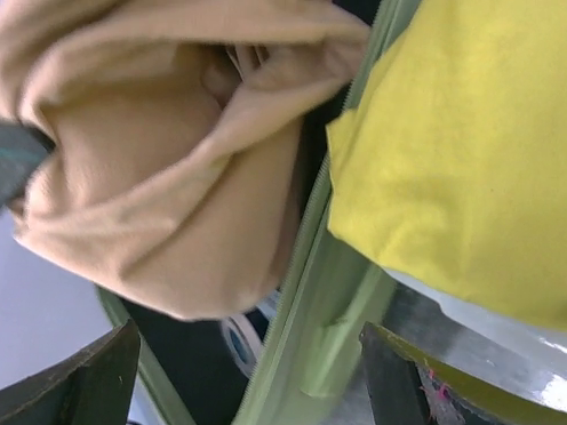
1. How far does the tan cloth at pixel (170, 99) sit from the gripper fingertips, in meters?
about 0.11 m
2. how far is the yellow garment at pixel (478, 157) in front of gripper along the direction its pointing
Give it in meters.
about 0.06 m
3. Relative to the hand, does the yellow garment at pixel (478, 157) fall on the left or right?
right
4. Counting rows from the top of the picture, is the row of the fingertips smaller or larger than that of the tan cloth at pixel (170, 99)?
larger
